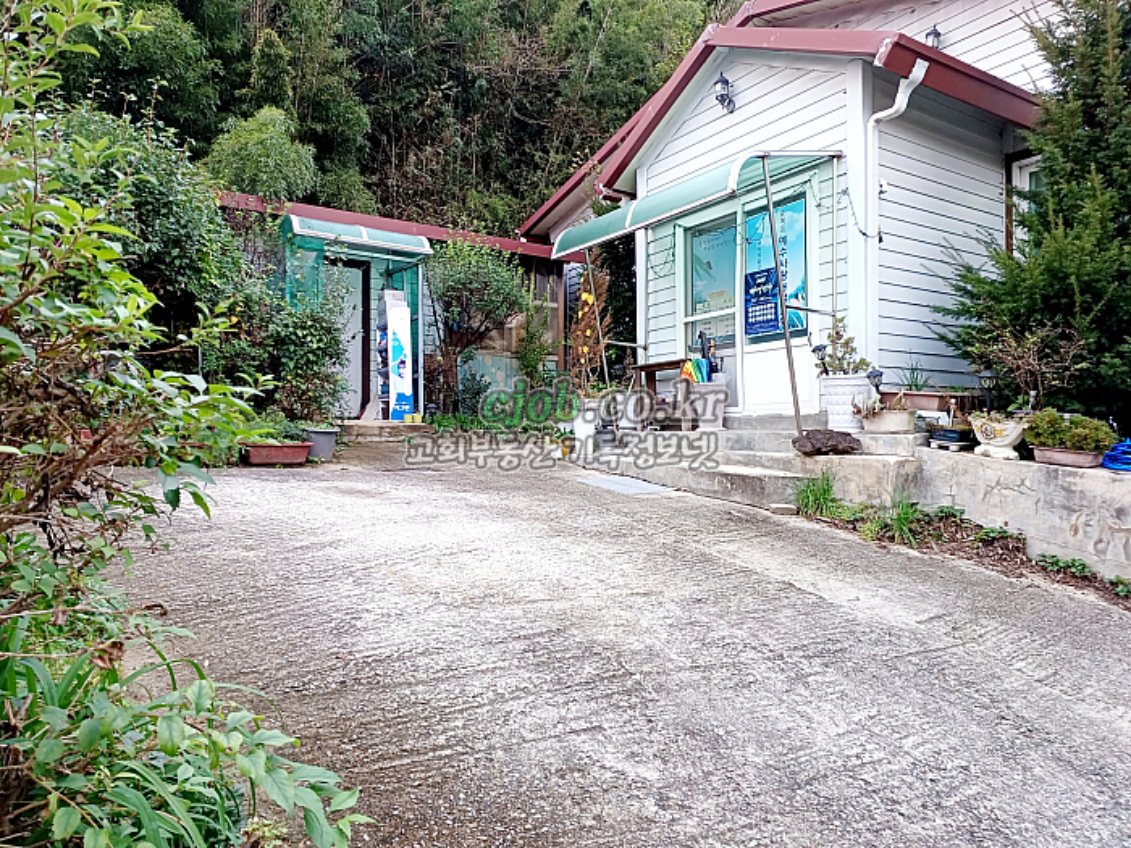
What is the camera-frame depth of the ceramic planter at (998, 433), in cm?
473.4
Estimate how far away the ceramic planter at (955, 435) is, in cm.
519.5
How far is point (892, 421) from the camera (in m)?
5.457
